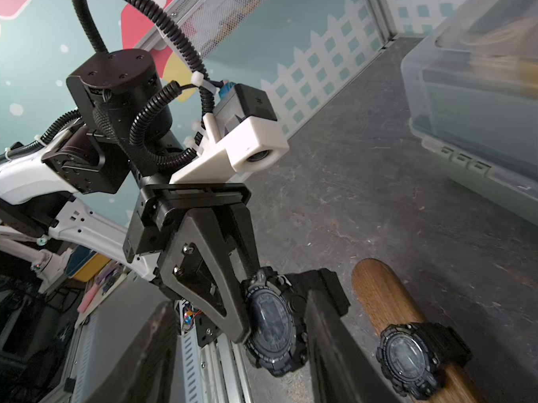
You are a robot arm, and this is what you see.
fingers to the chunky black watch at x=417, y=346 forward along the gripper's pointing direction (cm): 9
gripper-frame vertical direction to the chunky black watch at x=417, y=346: down
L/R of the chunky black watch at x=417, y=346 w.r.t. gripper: right
